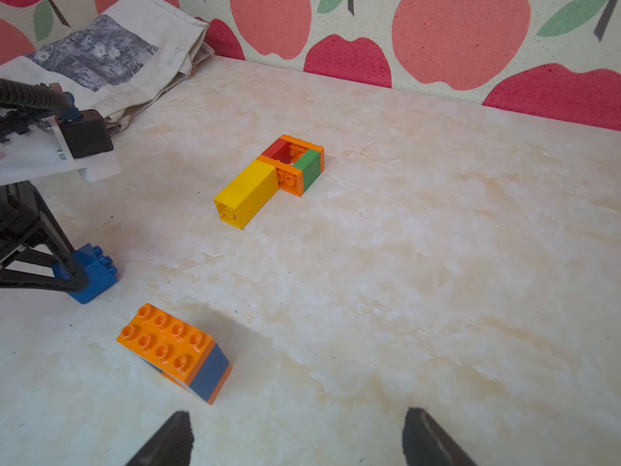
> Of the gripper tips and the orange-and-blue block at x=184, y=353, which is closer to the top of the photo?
The orange-and-blue block at x=184, y=353.
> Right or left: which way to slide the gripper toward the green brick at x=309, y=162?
Right.
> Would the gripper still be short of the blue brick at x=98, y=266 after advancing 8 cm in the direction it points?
Yes.
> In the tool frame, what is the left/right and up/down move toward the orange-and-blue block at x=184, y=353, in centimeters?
Left by 8 cm, down by 6 cm.
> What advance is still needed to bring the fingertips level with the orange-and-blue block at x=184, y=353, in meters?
0.09 m.
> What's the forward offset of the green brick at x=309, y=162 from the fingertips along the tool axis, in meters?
0.31 m.
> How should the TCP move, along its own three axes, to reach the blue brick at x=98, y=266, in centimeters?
Left by 19 cm, down by 4 cm, forward by 18 cm.
